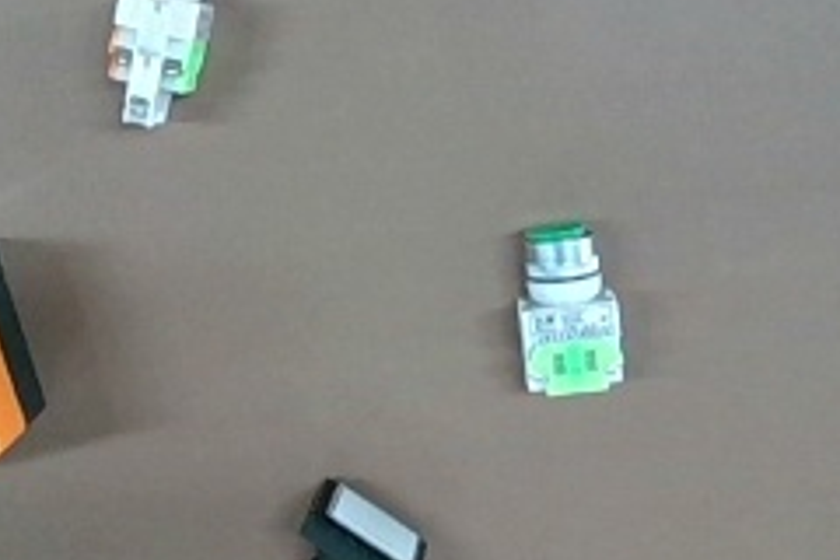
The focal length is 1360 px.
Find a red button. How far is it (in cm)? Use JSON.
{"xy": [173, 8], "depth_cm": 49.4}
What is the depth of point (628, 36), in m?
0.525
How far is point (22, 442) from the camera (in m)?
0.554
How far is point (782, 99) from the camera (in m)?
0.527
